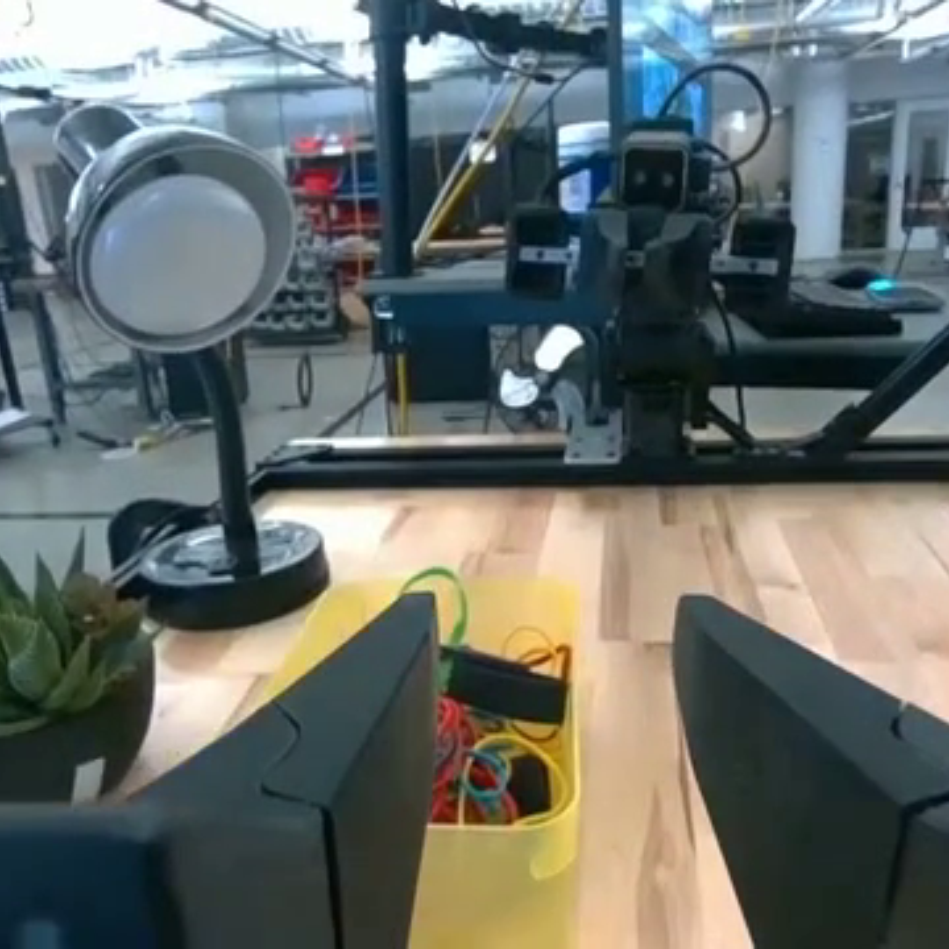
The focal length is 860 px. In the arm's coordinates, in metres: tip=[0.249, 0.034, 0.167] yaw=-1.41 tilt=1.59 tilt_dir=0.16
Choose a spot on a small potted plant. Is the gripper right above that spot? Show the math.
Small potted plant: at (19, 723)
Where the gripper would land: below the image
Offset right in the image ≈ -0.207 m
Offset up in the image ≈ 0.195 m
Image right, in the arm's axes = (cos(yaw), sin(yaw)) = (cos(-1.41), sin(-1.41)) = (0.160, -0.987)
Image up, in the arm's axes = (-sin(yaw), cos(yaw)) = (0.987, 0.160)
Move = offset right * image right + offset up * image up = -0.207 * (0.160, -0.987) + 0.195 * (0.987, 0.160) = (0.159, 0.236) m
Target = tip + move = (0.249, 0.034) + (0.159, 0.236) = (0.408, 0.270) m
Length of the move = sqrt(0.159^2 + 0.236^2) = 0.285 m
Lined up (within 0.02 m)? 0.285 >= 0.02, so no
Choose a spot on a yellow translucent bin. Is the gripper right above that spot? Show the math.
Yellow translucent bin: at (494, 892)
Where the gripper would land: below the image
Offset right in the image ≈ -0.016 m
Offset up in the image ≈ 0.106 m
Image right, in the arm's axes = (cos(yaw), sin(yaw)) = (cos(-1.41), sin(-1.41)) = (0.160, -0.987)
Image up, in the arm's axes = (-sin(yaw), cos(yaw)) = (0.987, 0.160)
Move = offset right * image right + offset up * image up = -0.016 * (0.160, -0.987) + 0.106 * (0.987, 0.160) = (0.102, 0.033) m
Target = tip + move = (0.249, 0.034) + (0.102, 0.033) = (0.351, 0.067) m
Length of the move = sqrt(0.102^2 + 0.033^2) = 0.107 m
Lined up (within 0.02 m)? 0.107 >= 0.02, so no
